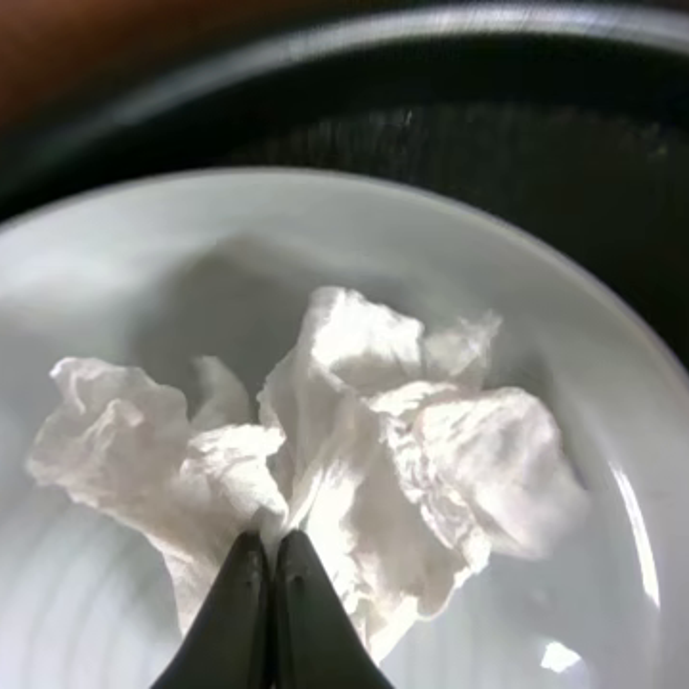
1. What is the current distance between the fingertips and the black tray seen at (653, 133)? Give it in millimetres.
119 mm.
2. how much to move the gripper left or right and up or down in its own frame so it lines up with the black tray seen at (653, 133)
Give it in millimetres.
Right 80 mm, then up 55 mm.
